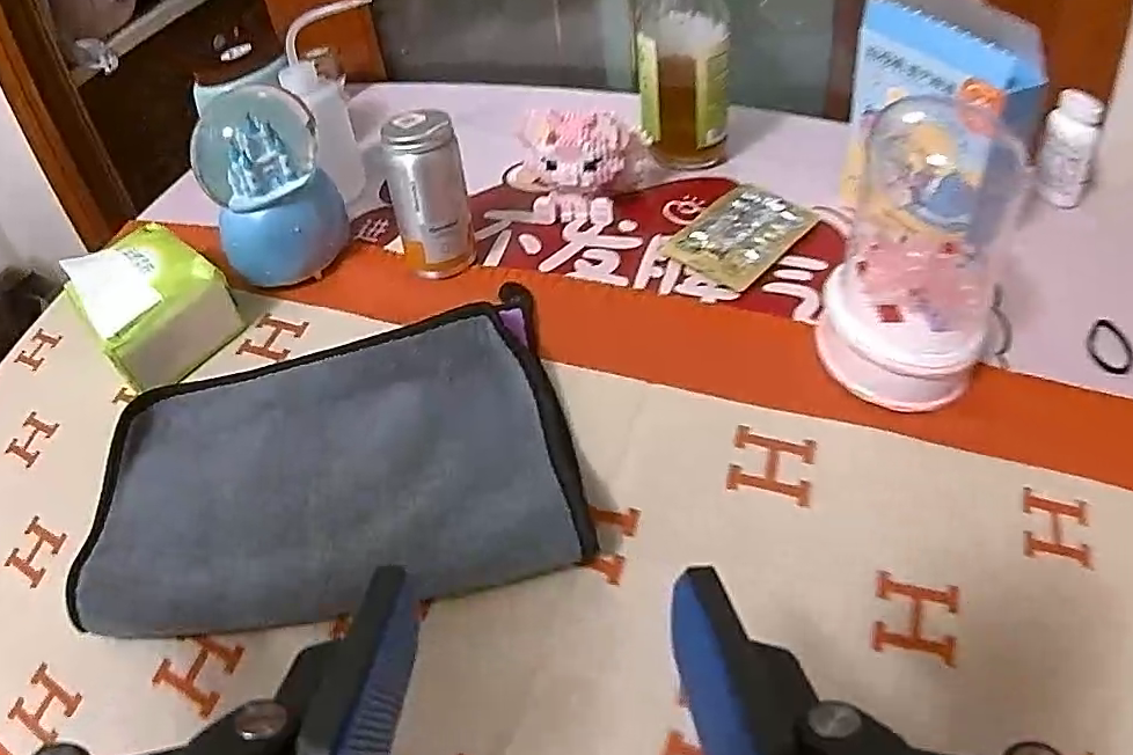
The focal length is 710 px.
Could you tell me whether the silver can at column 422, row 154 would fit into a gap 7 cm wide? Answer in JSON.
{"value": true}

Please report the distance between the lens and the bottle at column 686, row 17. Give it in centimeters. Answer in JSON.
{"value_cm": 47.2}

